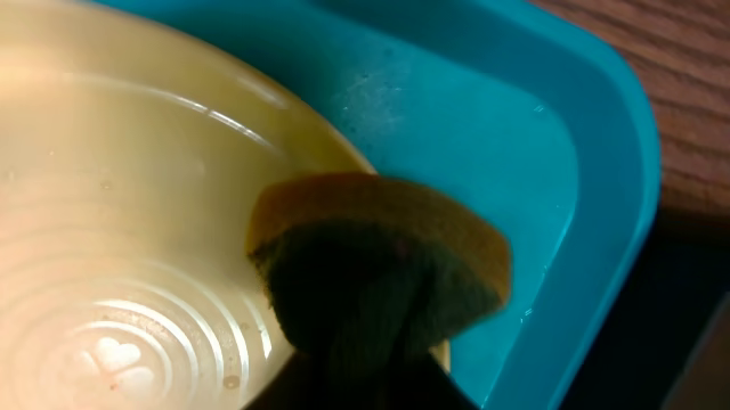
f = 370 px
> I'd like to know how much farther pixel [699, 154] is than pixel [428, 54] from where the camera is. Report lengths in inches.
1.1
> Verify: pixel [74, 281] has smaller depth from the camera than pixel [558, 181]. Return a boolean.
True
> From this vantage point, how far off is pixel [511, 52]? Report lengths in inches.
4.1
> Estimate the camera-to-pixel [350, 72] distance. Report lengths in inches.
3.9
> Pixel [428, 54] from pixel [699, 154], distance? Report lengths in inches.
4.2
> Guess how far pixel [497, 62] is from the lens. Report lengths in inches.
4.2
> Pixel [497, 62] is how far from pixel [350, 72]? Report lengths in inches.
1.7
